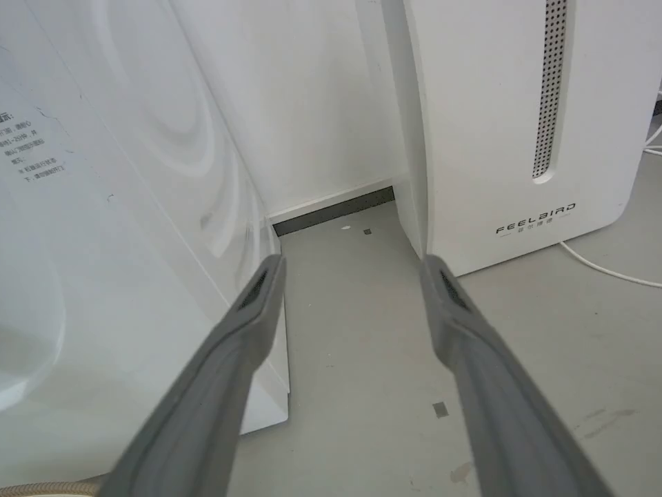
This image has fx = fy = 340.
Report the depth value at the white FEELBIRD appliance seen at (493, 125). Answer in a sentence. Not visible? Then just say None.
Looking through the camera, the white FEELBIRD appliance seen at (493, 125) is about 43.1 centimeters away.
